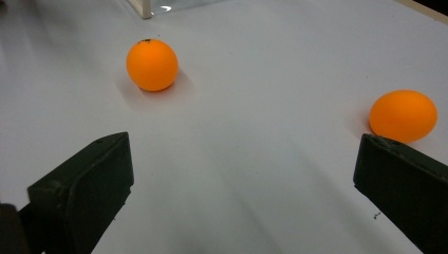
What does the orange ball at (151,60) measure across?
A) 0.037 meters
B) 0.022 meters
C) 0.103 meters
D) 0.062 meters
A

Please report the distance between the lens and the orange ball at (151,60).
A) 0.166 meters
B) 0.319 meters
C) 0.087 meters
A

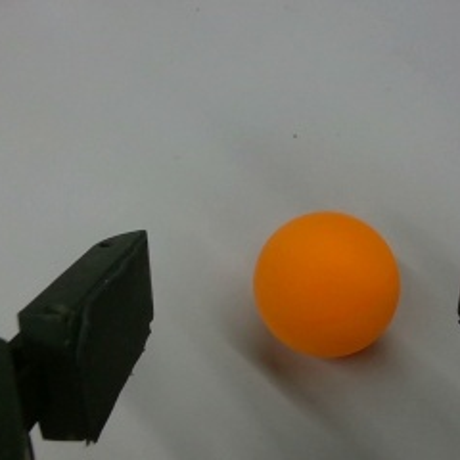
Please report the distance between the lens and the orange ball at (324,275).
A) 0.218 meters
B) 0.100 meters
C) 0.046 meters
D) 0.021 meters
B

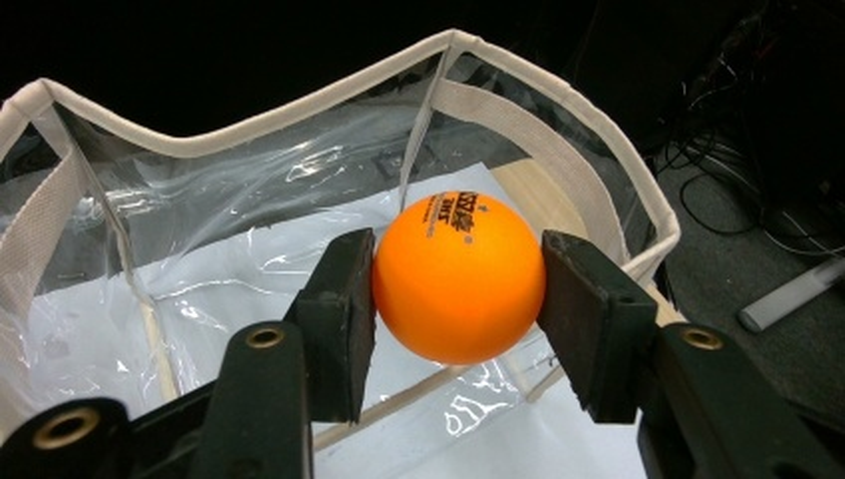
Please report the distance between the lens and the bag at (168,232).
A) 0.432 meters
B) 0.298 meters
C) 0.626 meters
B

